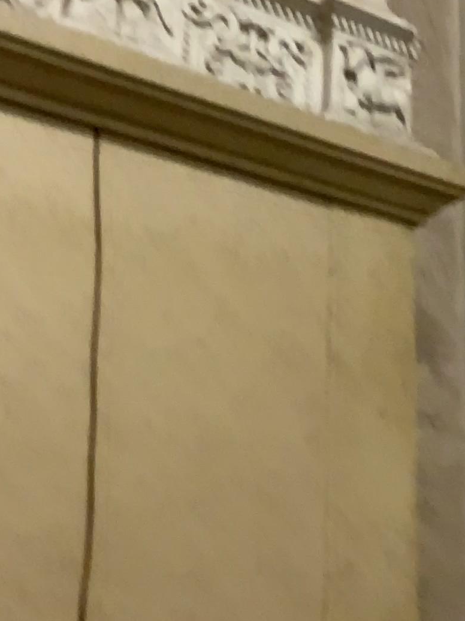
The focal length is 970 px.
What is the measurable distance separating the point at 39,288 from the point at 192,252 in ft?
0.97

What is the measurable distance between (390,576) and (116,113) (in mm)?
956

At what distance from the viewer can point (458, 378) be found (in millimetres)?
2289

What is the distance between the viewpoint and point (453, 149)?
240cm

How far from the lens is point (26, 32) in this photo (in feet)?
4.87

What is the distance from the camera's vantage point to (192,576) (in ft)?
5.14

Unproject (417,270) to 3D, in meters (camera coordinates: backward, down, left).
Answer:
(-2.34, -0.10, -0.45)

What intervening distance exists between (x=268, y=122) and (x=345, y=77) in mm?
346

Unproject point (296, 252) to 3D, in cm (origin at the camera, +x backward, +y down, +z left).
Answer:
(-180, -11, -12)

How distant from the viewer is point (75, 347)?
152 centimetres

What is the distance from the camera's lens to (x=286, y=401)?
1732mm

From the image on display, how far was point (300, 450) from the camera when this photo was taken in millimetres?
1730

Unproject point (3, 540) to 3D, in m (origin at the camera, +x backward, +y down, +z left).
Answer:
(-1.40, 0.33, 0.33)

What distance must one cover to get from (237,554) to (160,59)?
0.85 meters

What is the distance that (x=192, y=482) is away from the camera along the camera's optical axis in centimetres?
160

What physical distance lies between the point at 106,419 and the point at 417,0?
1551 millimetres

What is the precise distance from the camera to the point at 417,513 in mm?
2186
